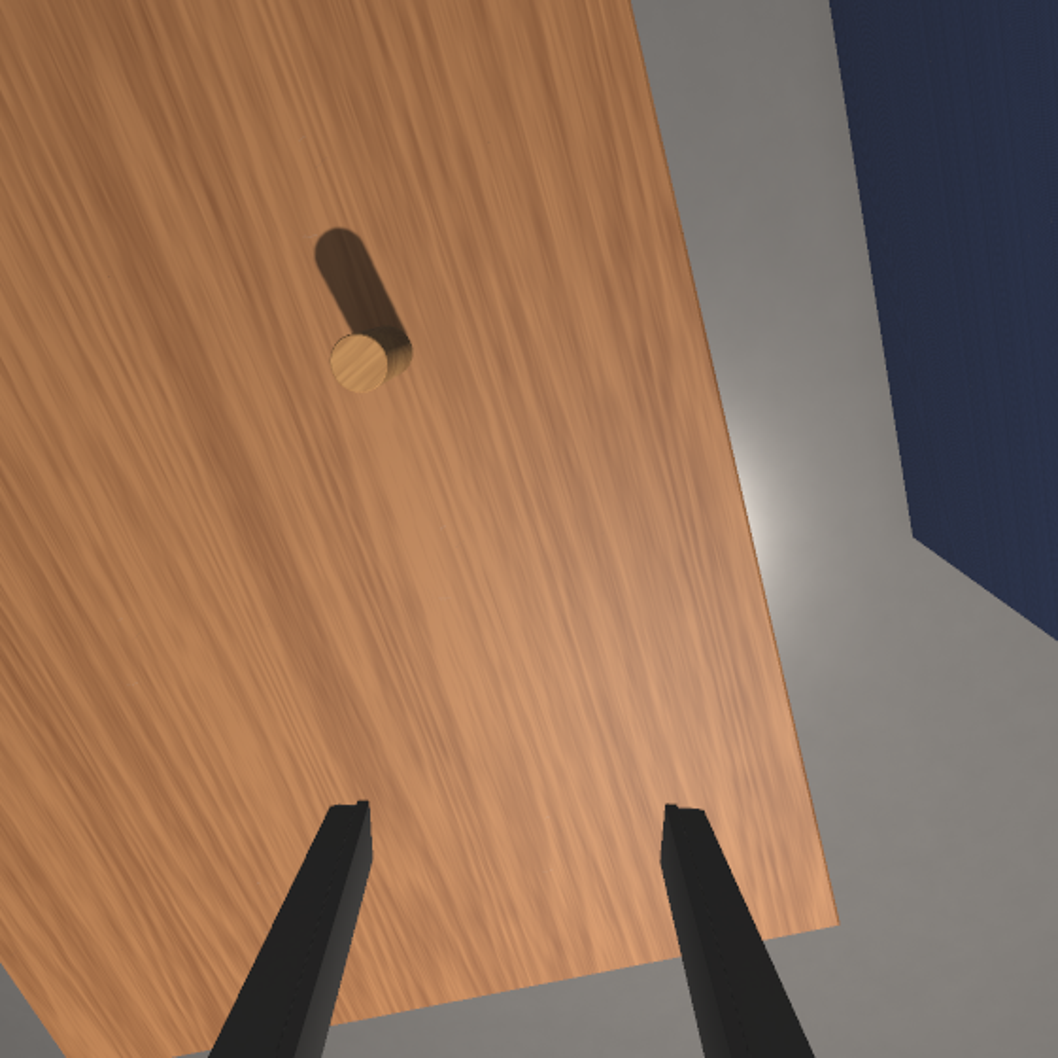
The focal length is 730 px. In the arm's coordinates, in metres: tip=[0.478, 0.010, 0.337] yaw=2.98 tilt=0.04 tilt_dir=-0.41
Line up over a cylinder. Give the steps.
Cylinder: pixel (371, 358)
Going straight down, the gripper lands at: (546, 432)
Gap right in the image ≈ -0.085 m
Gap up in the image ≈ 0.049 m
Image right, in the arm's axes = (cos(yaw), sin(yaw)) = (cos(2.98), sin(2.98)) = (-0.987, 0.161)
Image up, in the arm's axes = (-sin(yaw), cos(yaw)) = (-0.161, -0.987)
Move = gap right × image right + gap up × image up = -0.085 × (-0.987, 0.161) + 0.049 × (-0.161, -0.987) = (0.076, -0.062) m
Goal = tip + move = (0.478, 0.010) + (0.076, -0.062) = (0.554, -0.052) m
Length of the move = √(0.076² + (-0.062)²) = 0.098 m
Lined up before the move (within 0.02 m)? 0.098 ≥ 0.02, so no
